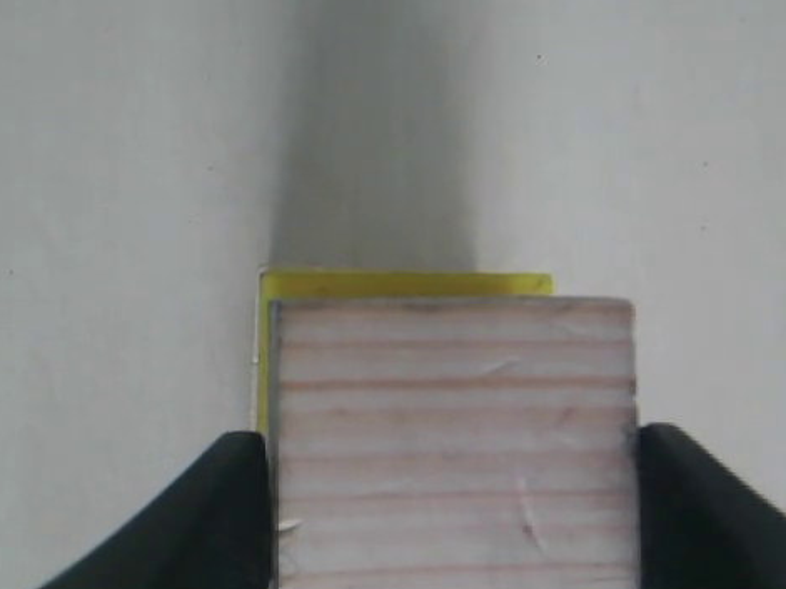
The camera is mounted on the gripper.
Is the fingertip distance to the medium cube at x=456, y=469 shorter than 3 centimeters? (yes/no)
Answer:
Yes.
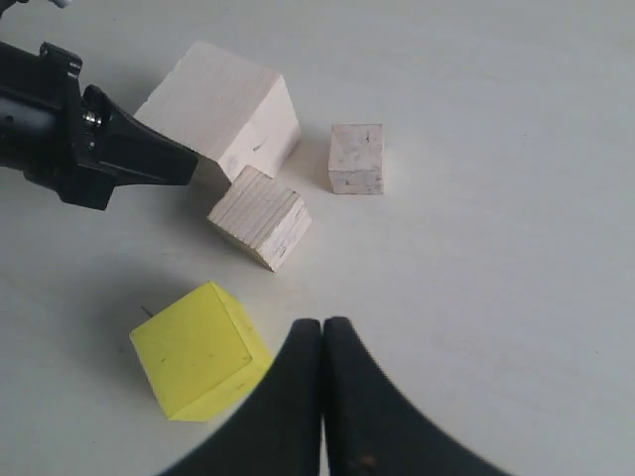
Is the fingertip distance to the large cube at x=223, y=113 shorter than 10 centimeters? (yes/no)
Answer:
No.
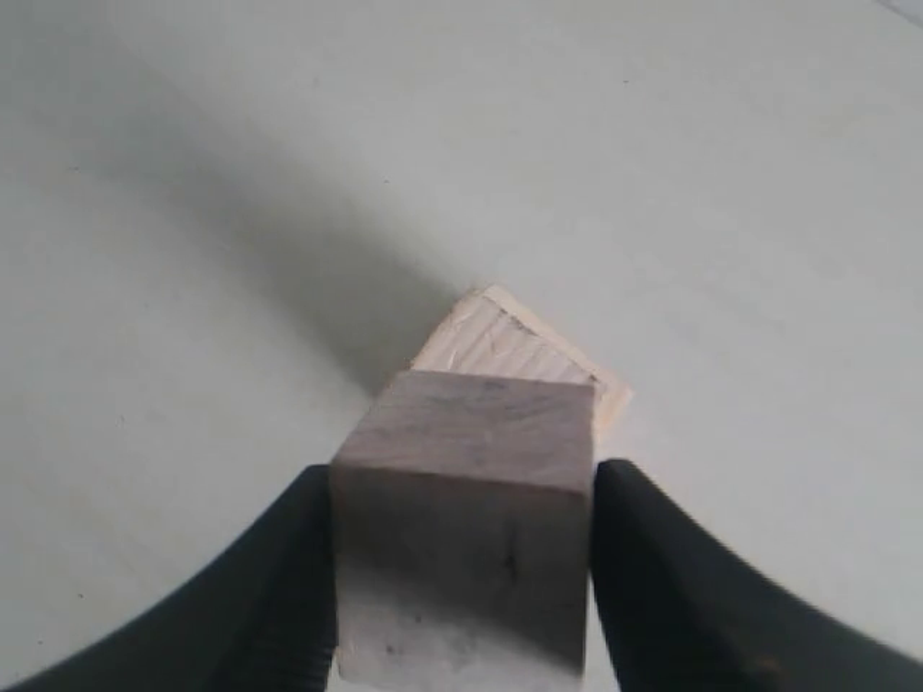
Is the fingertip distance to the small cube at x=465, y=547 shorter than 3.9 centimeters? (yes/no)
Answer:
Yes.
